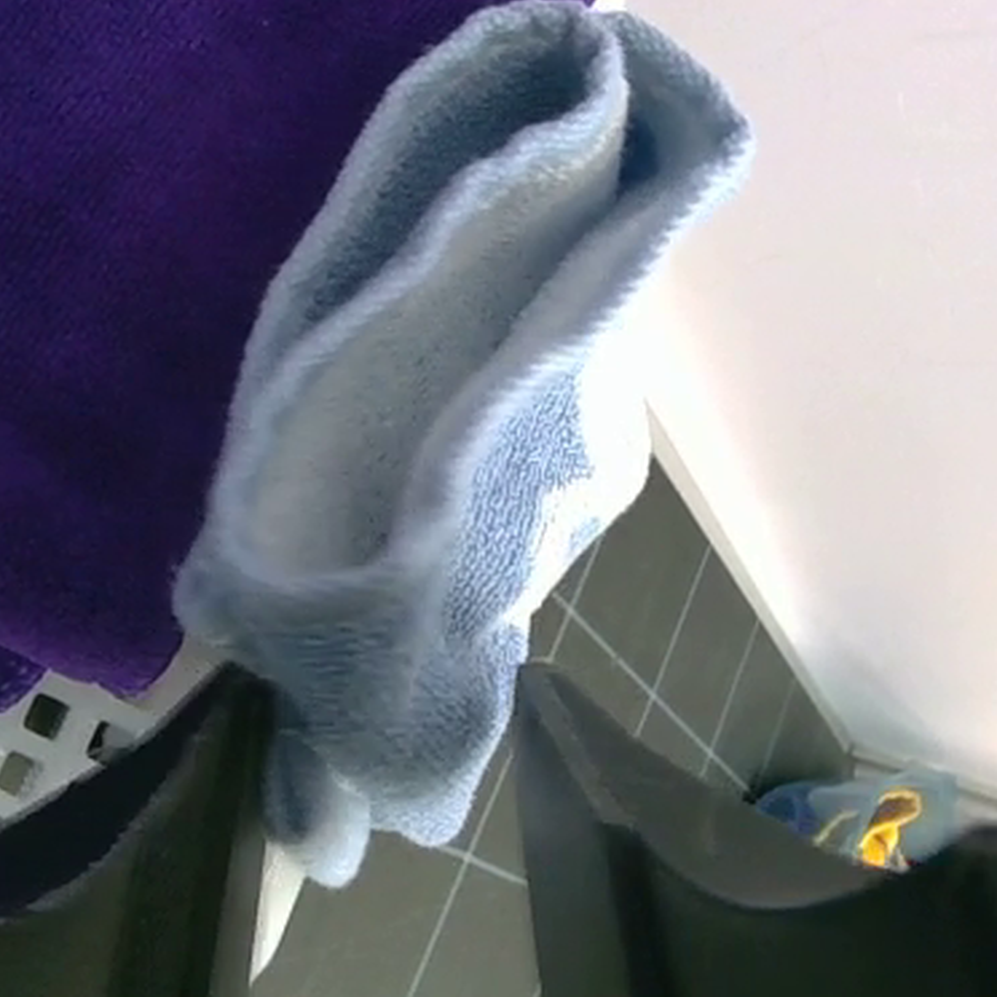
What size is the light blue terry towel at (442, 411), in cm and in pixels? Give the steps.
Actual span: about 9.8 cm
Edges: (282, 716), (647, 24)
Apparent span = sqrt((647 - 282)^2 + (716 - 24)^2) = 782 px
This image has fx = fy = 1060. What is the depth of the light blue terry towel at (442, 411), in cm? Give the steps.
Distance = focal length * actual span / apparent span = 1060 * 9.8 / 782 = 13.3 cm
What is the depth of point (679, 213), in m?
0.128
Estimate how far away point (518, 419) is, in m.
0.124
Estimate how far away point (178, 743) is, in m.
0.106
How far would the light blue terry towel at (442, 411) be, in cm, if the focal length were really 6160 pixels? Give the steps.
Distance = focal length * actual span / apparent span = 6160 * 9.8 / 782 = 77.2 cm
